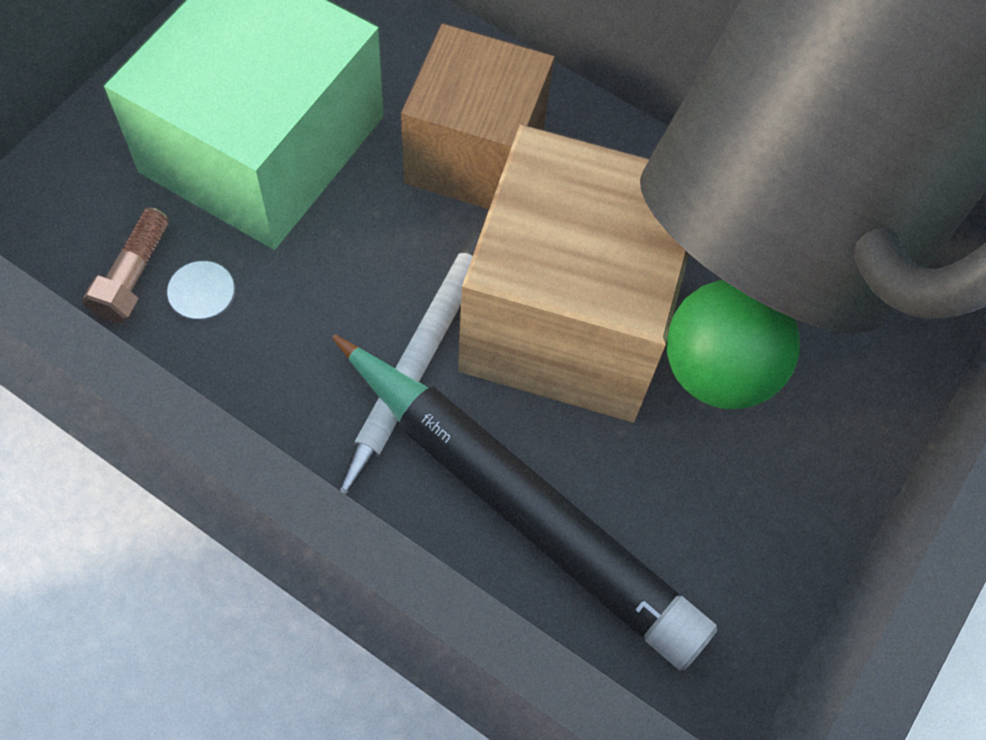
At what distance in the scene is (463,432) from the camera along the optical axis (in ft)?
1.015

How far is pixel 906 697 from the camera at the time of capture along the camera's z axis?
0.749 ft

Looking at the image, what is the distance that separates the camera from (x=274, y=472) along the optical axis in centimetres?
24.2

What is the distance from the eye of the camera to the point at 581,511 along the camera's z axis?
0.305 m

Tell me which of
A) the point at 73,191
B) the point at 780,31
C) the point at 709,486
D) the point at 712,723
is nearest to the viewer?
the point at 780,31

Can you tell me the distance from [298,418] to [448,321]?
0.050 m

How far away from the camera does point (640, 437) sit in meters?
0.327

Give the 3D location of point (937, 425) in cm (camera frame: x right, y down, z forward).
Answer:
(12.6, 1.6, 33.2)

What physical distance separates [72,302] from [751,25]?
0.204 m

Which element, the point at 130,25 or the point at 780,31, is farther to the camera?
the point at 130,25

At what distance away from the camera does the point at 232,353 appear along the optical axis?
1.090 feet

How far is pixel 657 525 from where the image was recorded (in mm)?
316

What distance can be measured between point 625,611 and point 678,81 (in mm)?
161

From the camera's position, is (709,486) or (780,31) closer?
(780,31)

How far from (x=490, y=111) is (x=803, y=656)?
17.0cm

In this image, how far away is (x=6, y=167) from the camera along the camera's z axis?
0.355 meters

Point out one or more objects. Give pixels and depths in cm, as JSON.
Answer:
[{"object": "block", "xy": [251, 106], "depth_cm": 31.9}, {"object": "cube", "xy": [570, 278], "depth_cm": 28.8}]

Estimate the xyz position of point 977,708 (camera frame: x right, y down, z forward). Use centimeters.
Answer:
(12.5, 8.7, 30.3)
